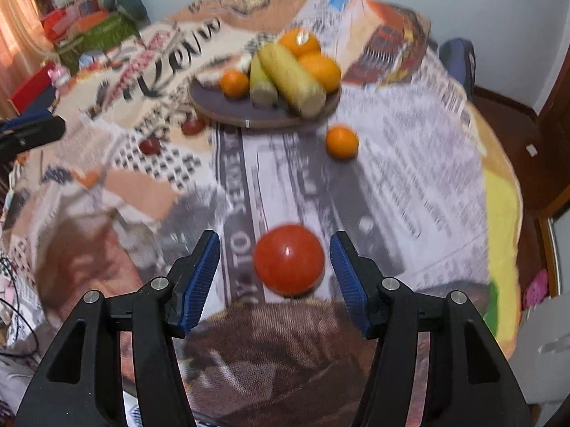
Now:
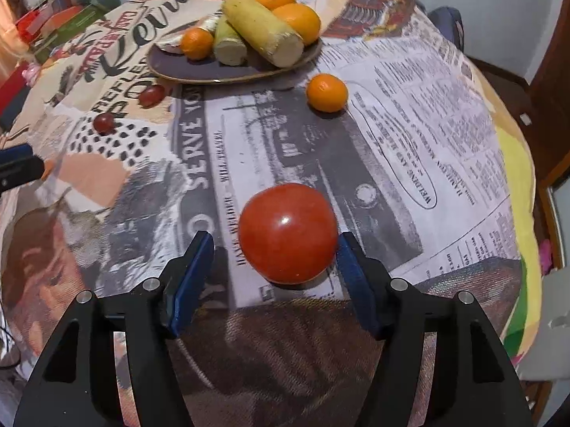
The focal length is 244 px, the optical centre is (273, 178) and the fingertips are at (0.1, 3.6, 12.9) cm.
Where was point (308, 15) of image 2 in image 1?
[331, 68]
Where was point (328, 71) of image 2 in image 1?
[344, 118]
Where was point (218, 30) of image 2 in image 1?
[253, 73]
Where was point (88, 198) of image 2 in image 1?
[139, 211]
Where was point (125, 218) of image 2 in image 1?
[176, 231]
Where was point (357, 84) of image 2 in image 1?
[367, 131]
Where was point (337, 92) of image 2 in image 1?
[349, 143]
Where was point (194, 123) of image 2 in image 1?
[234, 158]
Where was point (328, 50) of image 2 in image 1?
[345, 98]
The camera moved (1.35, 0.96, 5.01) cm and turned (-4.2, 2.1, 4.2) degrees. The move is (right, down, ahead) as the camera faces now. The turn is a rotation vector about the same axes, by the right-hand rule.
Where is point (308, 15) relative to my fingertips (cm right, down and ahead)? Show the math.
Match in image 1: (331, 68)
Lens distortion: too large to triangulate
Estimated depth ≈ 20.8 cm
Right of the camera ≈ 3.6 cm
Down from the camera ≈ -16.8 cm
From the fingertips = (right, down, depth) - fingertips = (3.6, -16.8, 20.8) - (0.1, 3.6, 12.9) = (3.5, -20.4, 7.9) cm
Between the fingers? no
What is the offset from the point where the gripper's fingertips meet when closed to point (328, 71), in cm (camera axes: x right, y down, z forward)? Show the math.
Match in image 1: (344, 118)
Lens distortion: too large to triangulate
Estimated depth ≈ 21.8 cm
Right of the camera ≈ 5.4 cm
Down from the camera ≈ -10.5 cm
From the fingertips = (right, down, depth) - fingertips = (5.4, -10.5, 21.8) - (0.1, 3.6, 12.9) = (5.3, -14.1, 8.9) cm
Between the fingers? no
